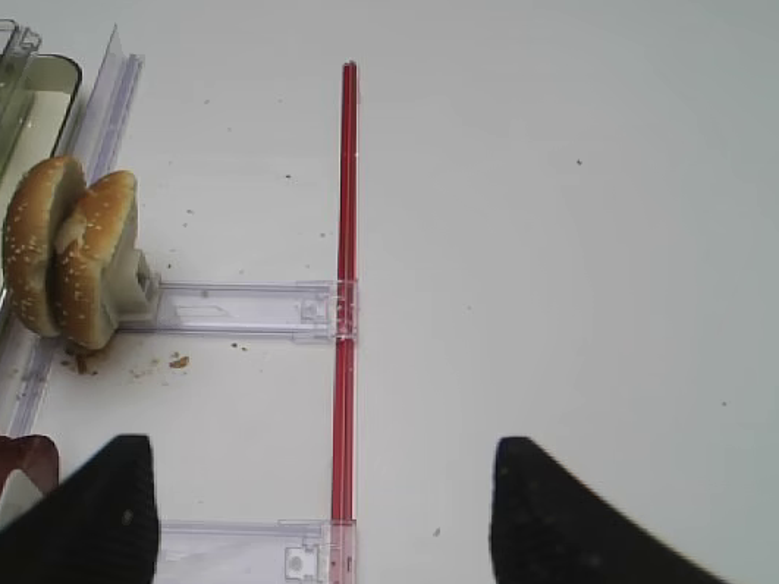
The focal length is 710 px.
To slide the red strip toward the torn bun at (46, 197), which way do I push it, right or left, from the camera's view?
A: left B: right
A
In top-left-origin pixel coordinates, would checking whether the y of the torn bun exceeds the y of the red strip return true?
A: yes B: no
B
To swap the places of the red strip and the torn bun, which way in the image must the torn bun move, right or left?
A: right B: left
A
